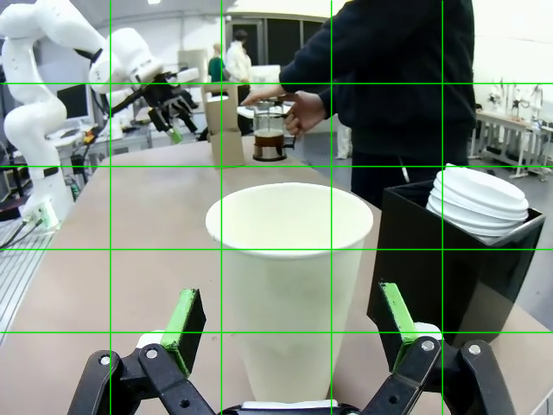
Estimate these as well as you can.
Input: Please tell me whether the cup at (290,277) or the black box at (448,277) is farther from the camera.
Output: The black box
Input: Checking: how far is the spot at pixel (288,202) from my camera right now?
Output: About 20 cm
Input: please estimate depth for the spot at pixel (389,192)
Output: About 25 cm
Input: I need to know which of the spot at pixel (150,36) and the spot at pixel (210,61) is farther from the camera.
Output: The spot at pixel (150,36)
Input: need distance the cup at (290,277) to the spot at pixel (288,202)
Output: About 8 cm
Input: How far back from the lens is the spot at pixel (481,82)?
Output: About 491 cm
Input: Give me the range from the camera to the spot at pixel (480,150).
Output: About 459 cm
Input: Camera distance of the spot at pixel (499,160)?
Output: About 403 cm
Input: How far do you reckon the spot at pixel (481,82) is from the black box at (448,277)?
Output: About 673 cm
